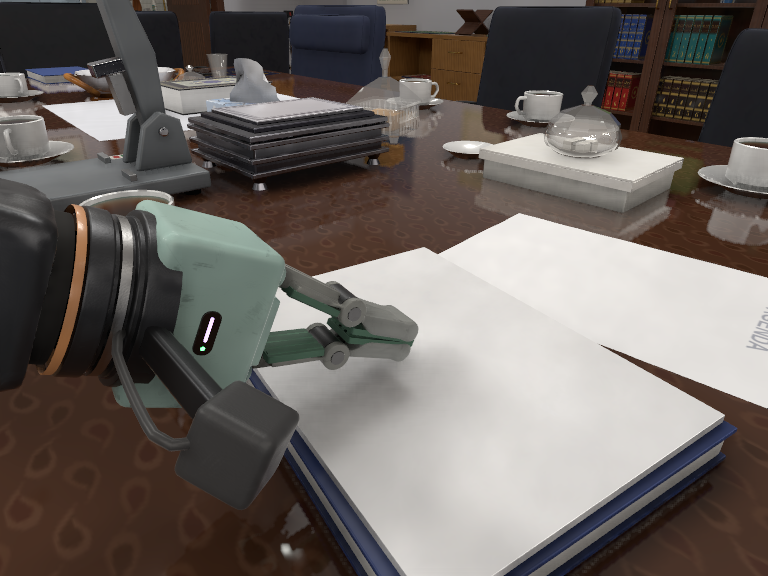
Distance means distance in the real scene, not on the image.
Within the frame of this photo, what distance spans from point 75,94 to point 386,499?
1619 mm

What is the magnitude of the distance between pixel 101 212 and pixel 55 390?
19.6 cm

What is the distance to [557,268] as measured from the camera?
1.622 ft

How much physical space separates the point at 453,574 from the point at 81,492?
0.613 feet

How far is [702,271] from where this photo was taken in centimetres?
49.1

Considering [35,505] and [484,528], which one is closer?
[484,528]

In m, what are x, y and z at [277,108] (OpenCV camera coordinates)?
(-0.155, -0.261, 0.772)

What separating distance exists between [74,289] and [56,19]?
7.832 feet

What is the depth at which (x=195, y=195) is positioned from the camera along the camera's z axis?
680mm

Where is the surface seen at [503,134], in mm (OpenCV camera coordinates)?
(232, -297, 1030)

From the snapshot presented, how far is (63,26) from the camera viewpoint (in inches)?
79.80

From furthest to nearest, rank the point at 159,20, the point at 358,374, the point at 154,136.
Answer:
the point at 159,20 → the point at 154,136 → the point at 358,374

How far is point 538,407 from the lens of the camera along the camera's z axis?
280 millimetres

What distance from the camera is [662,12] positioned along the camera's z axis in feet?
10.08

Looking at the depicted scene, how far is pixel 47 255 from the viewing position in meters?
0.16

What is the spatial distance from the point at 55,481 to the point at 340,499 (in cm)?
15.1

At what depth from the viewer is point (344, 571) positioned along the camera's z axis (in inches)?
8.91

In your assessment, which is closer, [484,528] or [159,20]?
[484,528]

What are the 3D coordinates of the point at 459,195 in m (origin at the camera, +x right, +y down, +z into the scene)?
(0.098, -0.120, 0.688)

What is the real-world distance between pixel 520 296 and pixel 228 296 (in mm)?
296

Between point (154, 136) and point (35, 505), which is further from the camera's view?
point (154, 136)

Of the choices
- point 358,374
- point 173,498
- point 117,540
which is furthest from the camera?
point 358,374

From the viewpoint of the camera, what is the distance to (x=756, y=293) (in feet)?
1.49
